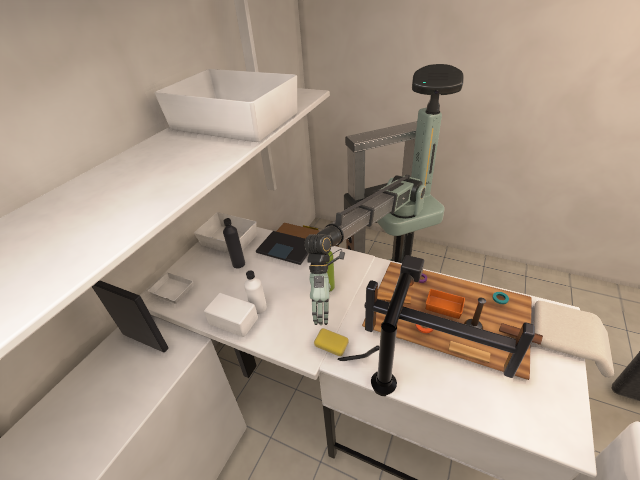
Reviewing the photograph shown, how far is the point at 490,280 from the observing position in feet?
9.11

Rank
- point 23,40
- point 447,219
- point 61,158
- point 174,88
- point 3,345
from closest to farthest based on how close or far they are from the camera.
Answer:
point 3,345, point 23,40, point 61,158, point 174,88, point 447,219

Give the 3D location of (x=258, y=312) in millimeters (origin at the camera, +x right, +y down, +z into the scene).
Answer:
(-258, 304, 1529)

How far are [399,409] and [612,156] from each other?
207.2 cm

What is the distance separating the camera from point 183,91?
1.60 m

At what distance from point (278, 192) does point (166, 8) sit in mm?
1419

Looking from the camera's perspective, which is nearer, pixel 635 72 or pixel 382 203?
pixel 382 203

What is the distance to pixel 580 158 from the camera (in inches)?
90.17

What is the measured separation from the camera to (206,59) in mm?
1817

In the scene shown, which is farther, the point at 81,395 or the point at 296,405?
the point at 296,405

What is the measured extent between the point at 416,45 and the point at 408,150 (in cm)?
78.7

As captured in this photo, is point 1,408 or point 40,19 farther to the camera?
point 1,408

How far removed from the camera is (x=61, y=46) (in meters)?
1.22

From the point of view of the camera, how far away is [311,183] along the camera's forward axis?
3292 mm

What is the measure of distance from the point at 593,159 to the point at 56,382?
306.7 cm

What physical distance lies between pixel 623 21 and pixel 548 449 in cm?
207.2

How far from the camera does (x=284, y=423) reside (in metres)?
2.04

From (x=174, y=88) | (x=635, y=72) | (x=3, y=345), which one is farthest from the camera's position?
(x=635, y=72)

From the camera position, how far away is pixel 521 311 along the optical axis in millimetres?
1449

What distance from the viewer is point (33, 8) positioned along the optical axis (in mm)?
1126

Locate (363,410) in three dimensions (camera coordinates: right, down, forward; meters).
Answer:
(0.169, 0.663, 1.418)

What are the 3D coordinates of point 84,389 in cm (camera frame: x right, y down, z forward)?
(-88.5, 56.2, 137.1)

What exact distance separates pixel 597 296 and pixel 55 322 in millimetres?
3227
